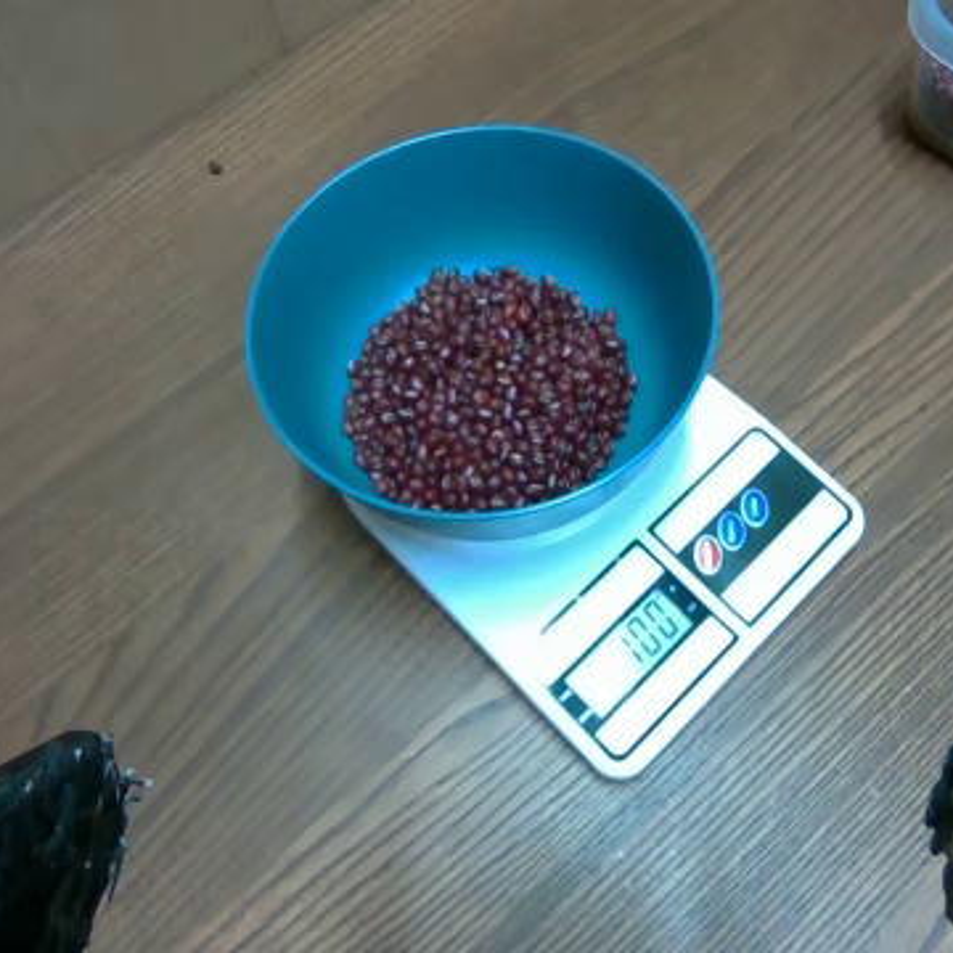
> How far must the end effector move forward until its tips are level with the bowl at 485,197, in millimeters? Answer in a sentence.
The along-axis distance from the fingertips to the bowl at 485,197 works out to 305 mm.
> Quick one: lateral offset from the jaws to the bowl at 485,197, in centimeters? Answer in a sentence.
Compared with the fingertips, the bowl at 485,197 sits off to the side by 2.3 cm to the left.
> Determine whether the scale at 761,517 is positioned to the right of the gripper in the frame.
yes
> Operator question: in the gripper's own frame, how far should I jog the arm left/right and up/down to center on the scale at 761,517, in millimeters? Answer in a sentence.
The gripper should go 90 mm to the right and 96 mm down.
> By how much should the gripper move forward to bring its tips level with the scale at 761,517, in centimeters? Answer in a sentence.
Only counting the approach direction, the scale at 761,517 is forward of the fingertip plane by 23.7 cm.
